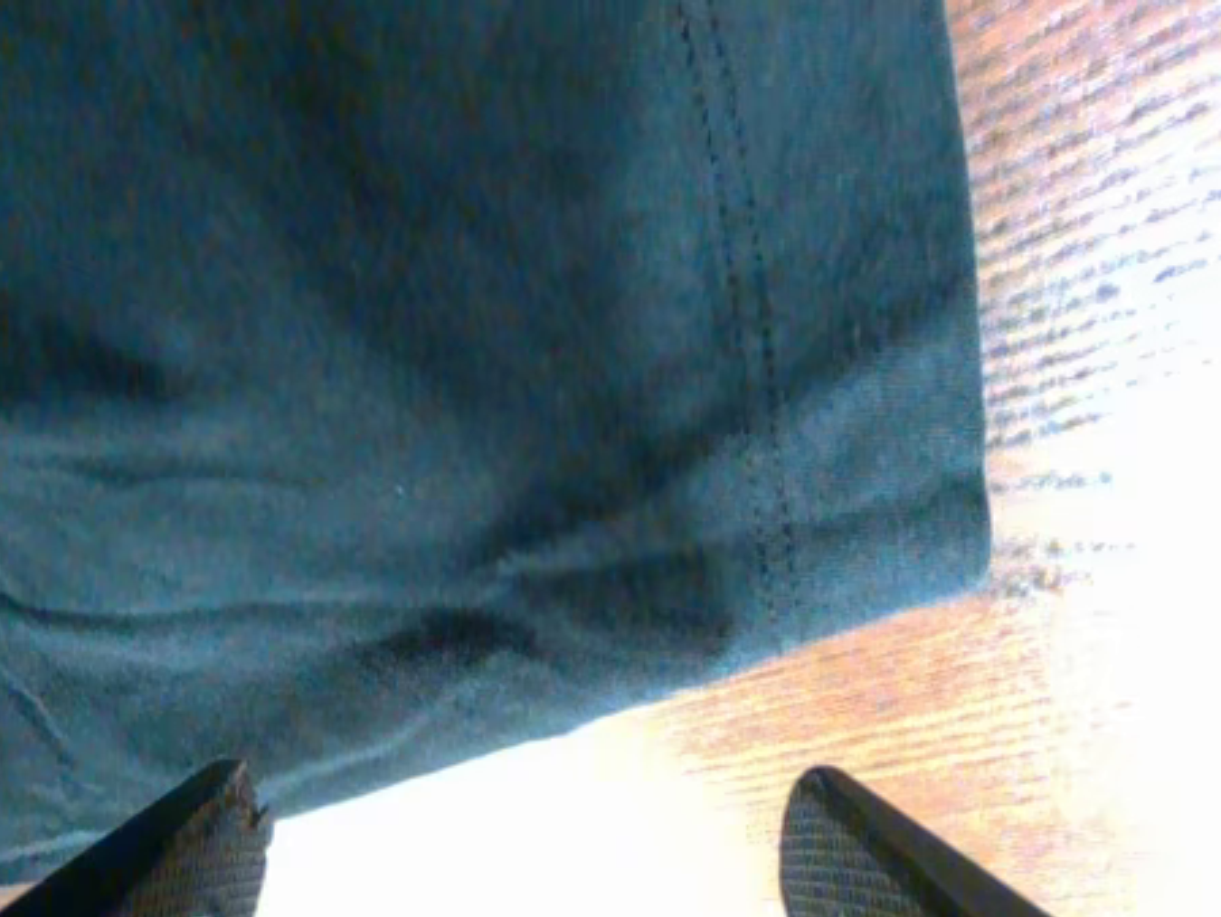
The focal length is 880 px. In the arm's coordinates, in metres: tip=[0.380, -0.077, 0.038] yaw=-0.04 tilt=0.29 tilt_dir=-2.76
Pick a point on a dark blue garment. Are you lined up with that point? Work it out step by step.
Dark blue garment: pixel (321, 375)
Spot straight below the gripper: (594, 587)
Offset right in the image: about -0.040 m
Offset up in the image: about 0.028 m
Image right, in the arm's axes = (cos(yaw), sin(yaw)) = (cos(-0.04), sin(-0.04)) = (0.999, -0.040)
Image up, in the arm's axes = (-sin(yaw), cos(yaw)) = (0.040, 0.999)
Move = offset right * image right + offset up * image up = -0.040 * (0.999, -0.040) + 0.028 * (0.040, 0.999) = (-0.039, 0.030) m
New position = tip + move = (0.380, -0.077) + (-0.039, 0.030) = (0.341, -0.047) m
Distance to move = sqrt((-0.039)^2 + 0.030^2) = 0.049 m
Lined up (within 0.02 m)? 0.049 >= 0.02, so no
